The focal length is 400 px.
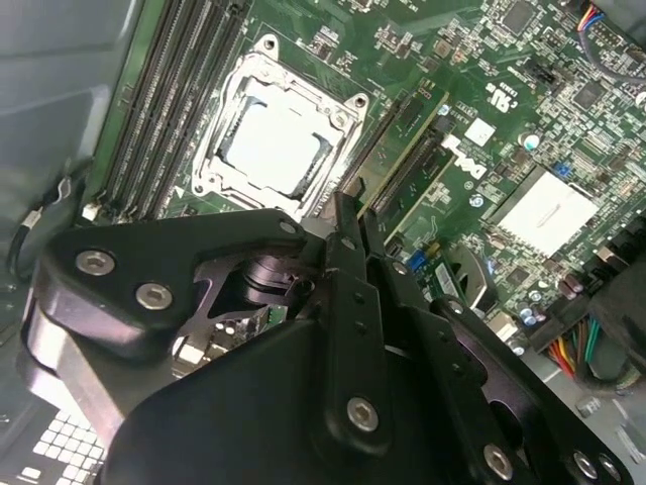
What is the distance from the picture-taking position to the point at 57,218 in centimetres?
23.8

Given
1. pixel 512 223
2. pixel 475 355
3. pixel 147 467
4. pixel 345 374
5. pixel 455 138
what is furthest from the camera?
pixel 512 223

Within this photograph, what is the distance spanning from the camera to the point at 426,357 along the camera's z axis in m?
0.088

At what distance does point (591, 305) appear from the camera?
24.4cm

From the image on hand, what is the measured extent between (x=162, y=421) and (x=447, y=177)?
21.5 cm

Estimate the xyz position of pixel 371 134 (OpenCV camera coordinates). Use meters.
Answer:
(0.028, -0.059, 0.226)

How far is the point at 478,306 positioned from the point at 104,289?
0.573 feet

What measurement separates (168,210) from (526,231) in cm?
22.3

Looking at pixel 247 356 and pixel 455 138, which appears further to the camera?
pixel 455 138

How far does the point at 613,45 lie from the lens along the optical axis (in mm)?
201

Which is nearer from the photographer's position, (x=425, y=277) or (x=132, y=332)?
(x=132, y=332)

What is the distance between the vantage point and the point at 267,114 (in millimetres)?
217

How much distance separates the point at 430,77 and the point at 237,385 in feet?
0.638

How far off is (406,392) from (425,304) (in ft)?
0.127

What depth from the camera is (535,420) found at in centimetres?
9.2

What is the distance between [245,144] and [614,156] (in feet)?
0.695

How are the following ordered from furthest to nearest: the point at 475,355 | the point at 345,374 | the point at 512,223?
the point at 512,223 → the point at 475,355 → the point at 345,374

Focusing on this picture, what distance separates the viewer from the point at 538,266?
266 mm

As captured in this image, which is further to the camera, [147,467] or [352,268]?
[352,268]

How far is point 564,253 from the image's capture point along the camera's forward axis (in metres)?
0.260

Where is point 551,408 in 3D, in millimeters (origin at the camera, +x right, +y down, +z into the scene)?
(54, 40, 93)

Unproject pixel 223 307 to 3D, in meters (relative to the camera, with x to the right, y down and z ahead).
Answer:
(-0.026, 0.018, 0.104)

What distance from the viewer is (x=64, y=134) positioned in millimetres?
202
